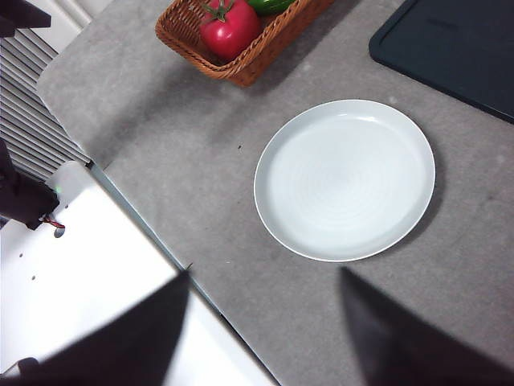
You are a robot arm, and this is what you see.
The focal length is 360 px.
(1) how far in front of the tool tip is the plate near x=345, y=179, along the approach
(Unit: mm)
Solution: Looks like 263 mm.
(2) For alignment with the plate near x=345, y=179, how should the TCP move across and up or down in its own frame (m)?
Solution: It's 0.088 m to the right and 0.056 m down in the gripper's frame.
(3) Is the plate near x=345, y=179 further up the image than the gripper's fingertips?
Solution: Yes.
